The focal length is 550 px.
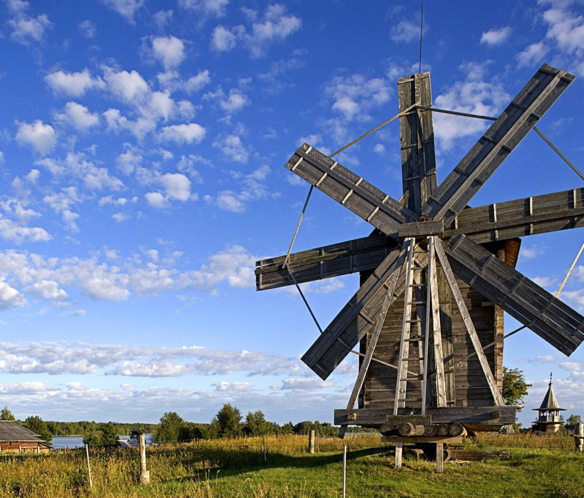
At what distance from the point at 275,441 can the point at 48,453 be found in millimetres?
8559

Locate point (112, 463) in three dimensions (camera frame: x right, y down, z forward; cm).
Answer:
(-526, 629, 1614)

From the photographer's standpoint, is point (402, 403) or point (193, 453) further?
point (193, 453)

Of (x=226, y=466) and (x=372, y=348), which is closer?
(x=372, y=348)

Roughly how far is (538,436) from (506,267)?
12.5 metres

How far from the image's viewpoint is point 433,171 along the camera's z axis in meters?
13.6

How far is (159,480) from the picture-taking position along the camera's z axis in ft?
50.1

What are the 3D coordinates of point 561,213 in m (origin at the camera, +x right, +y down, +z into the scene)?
(5.91, -0.77, 12.09)

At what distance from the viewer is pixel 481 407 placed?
1121 centimetres

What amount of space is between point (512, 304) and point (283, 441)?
454 inches

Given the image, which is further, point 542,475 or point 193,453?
point 193,453

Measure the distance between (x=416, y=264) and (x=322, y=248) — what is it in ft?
8.78

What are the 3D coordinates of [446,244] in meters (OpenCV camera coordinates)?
(3.70, -0.11, 13.25)

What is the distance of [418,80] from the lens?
46.2 ft

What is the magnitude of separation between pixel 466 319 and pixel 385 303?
185 centimetres

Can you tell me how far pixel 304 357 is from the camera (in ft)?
44.6

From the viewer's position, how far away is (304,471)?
47.1ft

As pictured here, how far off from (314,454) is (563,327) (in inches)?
386

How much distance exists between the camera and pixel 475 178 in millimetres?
12891

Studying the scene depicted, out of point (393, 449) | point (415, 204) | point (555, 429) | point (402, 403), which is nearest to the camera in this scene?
point (402, 403)

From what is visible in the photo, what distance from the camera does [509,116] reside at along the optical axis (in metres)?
12.8

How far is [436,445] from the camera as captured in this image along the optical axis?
1345cm

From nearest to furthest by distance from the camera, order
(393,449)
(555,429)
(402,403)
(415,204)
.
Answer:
(402,403) < (415,204) < (393,449) < (555,429)
